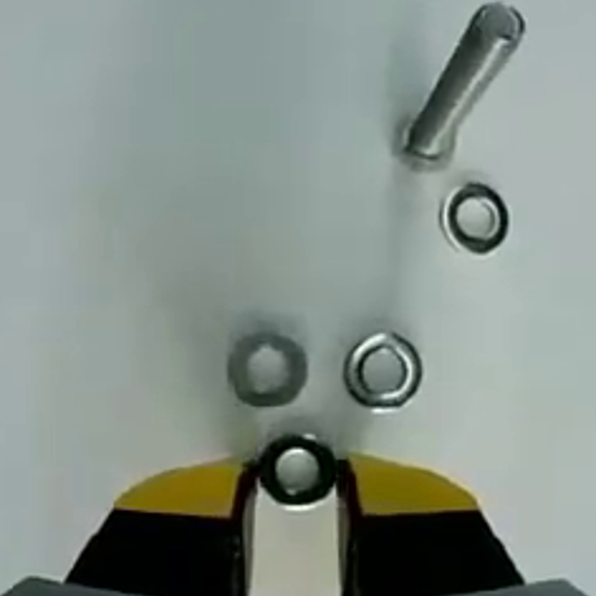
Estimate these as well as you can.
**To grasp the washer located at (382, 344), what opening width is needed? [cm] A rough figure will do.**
2 centimeters

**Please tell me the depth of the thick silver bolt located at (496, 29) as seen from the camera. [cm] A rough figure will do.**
8 centimeters

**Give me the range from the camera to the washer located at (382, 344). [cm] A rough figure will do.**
13 centimeters

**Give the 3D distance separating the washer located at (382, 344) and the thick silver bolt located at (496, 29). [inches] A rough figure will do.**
3 inches

